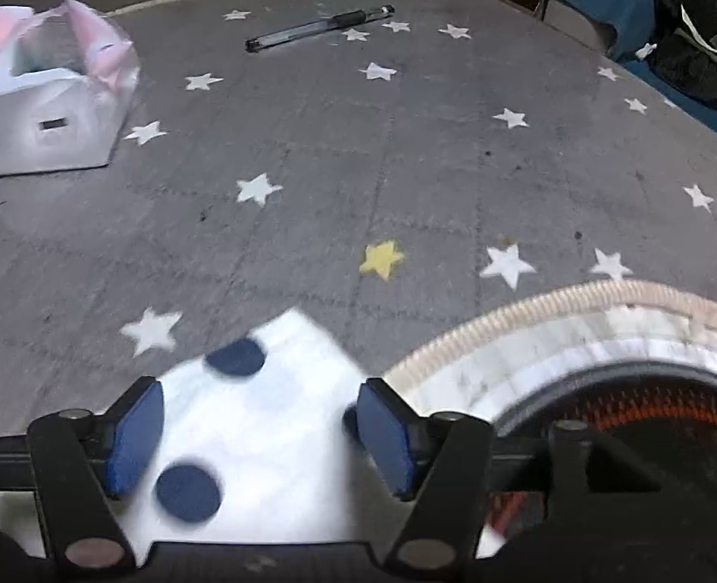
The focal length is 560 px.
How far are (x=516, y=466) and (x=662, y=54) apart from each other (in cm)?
147.2

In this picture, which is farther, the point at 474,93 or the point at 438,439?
the point at 474,93

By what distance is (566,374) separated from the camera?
0.770 feet

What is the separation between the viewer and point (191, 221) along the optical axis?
0.884ft

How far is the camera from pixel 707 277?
0.280 meters

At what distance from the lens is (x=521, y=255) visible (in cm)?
27.6

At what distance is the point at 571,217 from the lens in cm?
30.0

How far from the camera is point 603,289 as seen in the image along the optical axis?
26.7cm

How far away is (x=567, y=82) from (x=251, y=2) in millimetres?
296

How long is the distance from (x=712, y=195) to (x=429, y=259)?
232 millimetres

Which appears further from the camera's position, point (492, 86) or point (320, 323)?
point (492, 86)

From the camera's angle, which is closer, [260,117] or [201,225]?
[201,225]

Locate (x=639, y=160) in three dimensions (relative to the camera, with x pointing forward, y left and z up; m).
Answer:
(0.350, -0.198, 0.085)

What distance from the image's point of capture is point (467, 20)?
481 mm

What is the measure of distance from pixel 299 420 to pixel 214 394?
2.8cm

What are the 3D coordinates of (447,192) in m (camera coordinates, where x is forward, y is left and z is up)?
(0.302, -0.049, 0.053)

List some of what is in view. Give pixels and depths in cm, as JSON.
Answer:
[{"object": "white box", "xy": [40, 129], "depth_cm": 26.6}, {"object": "pen", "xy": [317, 28], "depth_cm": 42.9}, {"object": "table", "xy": [260, 123], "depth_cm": 33.3}, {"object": "cooker", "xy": [639, 410], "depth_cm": 22.4}, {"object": "cloth", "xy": [260, 410], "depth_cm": 17.5}]

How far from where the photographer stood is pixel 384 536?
0.512 ft
